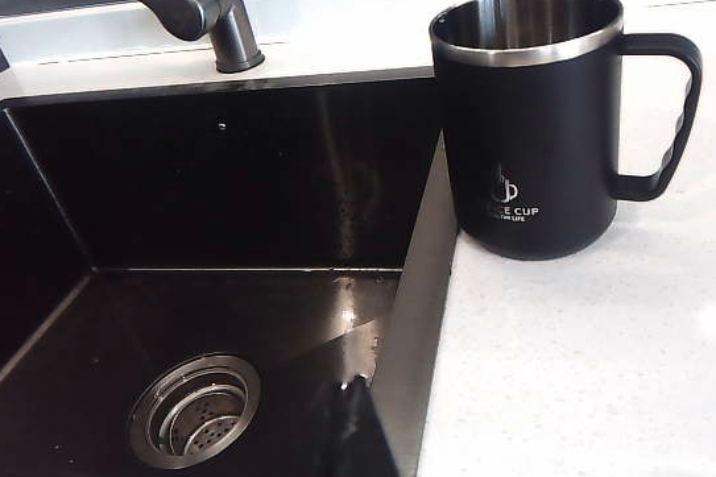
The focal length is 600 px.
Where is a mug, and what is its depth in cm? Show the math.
Location: (533, 123)
Endpoints: (445, 137), (698, 101)
Span in the image = √((698 - 445)² + (137 - 101)²) = 256 px
Physical span ≈ 11.0 cm
Distance = focal length × physical span / span in the image = 600 × 11.0 / 256 = 25.8 cm
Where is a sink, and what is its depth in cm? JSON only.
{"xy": [224, 248], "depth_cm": 58.2}
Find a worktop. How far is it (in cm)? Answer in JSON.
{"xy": [658, 355], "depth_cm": 23.7}
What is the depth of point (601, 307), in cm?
26.1
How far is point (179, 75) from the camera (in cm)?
59.5
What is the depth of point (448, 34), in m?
0.292
